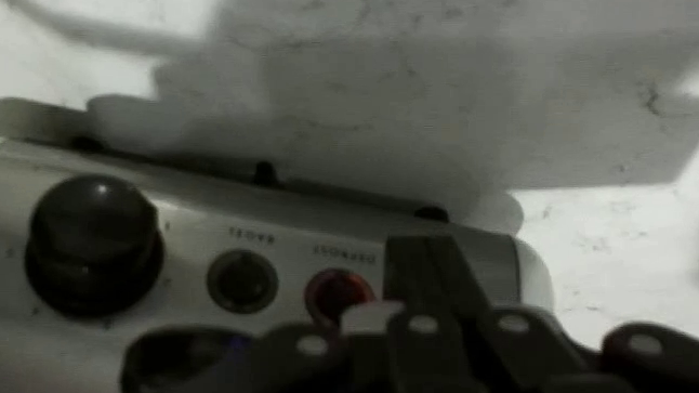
Query: check: width of the dark button near [241, 278] < 3 centimetres? (yes/no)
Result: yes
Query: Say how far the dark button near [241, 278] is from the red-lit button near [338, 289]. I need it in cm.
Result: 2.3 centimetres
